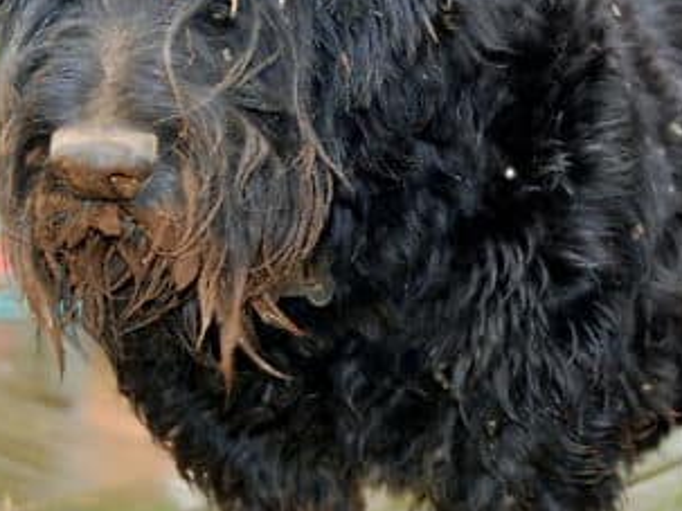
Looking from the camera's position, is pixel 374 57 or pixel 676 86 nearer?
pixel 374 57

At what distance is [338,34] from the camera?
1.80 m

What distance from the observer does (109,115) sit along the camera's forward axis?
1.63 meters

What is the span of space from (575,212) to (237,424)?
0.47 meters

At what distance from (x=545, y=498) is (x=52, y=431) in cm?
232

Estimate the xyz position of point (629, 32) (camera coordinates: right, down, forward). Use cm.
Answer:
(37, -29, 230)

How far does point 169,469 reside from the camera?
3.77 metres

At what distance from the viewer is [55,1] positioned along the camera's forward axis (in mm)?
1815

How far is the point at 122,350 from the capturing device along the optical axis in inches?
80.3

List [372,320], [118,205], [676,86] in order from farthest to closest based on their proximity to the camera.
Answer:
1. [676,86]
2. [372,320]
3. [118,205]

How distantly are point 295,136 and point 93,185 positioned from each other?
0.23 metres

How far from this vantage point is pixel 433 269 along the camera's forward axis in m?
1.96

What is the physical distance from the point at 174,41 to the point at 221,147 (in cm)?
11

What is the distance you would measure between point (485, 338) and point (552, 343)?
8 centimetres

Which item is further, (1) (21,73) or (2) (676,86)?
(2) (676,86)

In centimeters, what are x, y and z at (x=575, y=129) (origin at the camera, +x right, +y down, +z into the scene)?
(26, -14, 201)

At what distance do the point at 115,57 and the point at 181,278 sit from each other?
0.22 meters

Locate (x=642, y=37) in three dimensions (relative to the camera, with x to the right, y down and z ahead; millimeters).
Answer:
(398, -288, 2336)

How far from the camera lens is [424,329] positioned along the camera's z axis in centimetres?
197

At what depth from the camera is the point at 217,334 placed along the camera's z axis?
6.54ft

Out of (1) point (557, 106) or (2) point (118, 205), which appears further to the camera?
(1) point (557, 106)

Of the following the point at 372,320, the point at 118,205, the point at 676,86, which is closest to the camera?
the point at 118,205

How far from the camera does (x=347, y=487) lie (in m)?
2.15
